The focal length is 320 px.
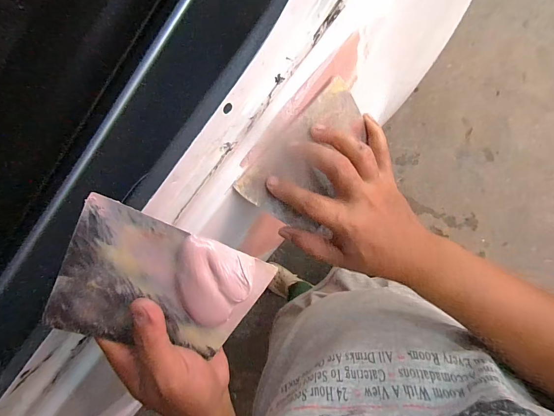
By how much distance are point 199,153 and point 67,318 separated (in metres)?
0.155

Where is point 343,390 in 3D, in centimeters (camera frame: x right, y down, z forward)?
(6.1, 17.3, 31.0)

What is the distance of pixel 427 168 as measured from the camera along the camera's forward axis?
1448 mm

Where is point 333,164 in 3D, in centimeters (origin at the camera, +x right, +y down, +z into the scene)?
(4.6, -3.7, 27.8)

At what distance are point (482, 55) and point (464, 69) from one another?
0.090m

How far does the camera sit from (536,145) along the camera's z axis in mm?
1433

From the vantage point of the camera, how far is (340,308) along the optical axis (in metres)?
0.423

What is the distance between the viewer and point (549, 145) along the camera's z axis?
4.687ft

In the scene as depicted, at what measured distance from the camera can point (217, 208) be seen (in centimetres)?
30.3

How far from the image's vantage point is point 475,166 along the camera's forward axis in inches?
57.31

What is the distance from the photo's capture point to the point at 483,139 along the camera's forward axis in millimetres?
1449

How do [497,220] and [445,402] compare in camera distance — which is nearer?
[445,402]

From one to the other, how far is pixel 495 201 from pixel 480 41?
67.2 centimetres

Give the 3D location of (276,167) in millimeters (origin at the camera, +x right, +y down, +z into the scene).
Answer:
(-3, -39, 308)

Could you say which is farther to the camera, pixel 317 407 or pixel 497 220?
pixel 497 220

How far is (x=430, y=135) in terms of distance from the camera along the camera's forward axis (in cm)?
143.3

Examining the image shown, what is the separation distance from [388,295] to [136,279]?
33.3 cm

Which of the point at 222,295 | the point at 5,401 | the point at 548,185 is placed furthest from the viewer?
the point at 548,185

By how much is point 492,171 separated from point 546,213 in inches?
10.36

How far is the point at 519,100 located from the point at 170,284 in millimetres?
1706

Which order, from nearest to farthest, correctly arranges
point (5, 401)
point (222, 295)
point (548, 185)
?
point (222, 295), point (5, 401), point (548, 185)

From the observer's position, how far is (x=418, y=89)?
143.2 centimetres

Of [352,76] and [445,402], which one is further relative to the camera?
[352,76]
